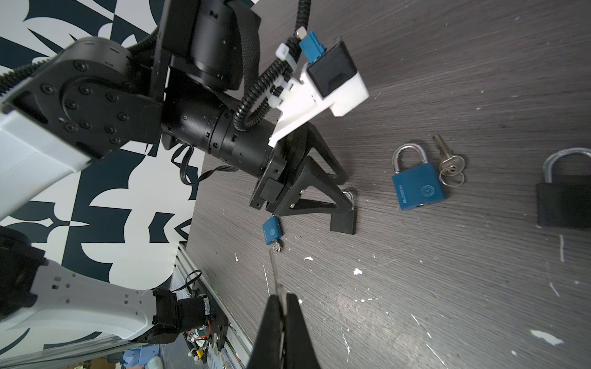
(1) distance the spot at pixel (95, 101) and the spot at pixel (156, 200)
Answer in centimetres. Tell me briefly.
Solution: Straight-line distance, the spot at pixel (95, 101) to the spot at pixel (156, 200): 63.5 centimetres.
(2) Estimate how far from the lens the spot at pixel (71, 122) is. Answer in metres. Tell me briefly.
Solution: The range from the camera to the spot at pixel (71, 122) is 0.139 metres.
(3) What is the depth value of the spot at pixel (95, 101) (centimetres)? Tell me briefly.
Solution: The spot at pixel (95, 101) is at a depth of 13.5 centimetres.
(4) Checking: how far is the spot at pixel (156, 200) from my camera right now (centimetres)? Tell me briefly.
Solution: Along the camera's viewing axis, the spot at pixel (156, 200) is 68.9 centimetres out.
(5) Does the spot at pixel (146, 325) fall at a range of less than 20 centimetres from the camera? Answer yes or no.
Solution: no
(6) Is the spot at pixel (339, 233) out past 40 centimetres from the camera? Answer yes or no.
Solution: no
